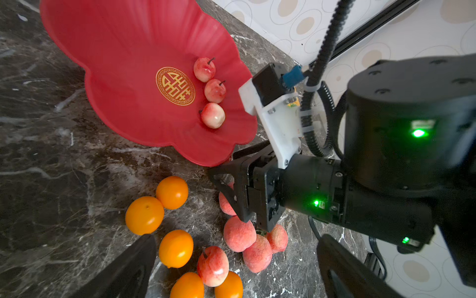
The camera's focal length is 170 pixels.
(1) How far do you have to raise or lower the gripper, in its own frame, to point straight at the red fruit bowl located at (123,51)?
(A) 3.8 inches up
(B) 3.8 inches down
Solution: A
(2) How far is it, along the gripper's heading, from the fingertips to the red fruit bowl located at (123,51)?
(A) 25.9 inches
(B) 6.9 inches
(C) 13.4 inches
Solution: B
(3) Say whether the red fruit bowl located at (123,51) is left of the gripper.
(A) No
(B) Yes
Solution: B
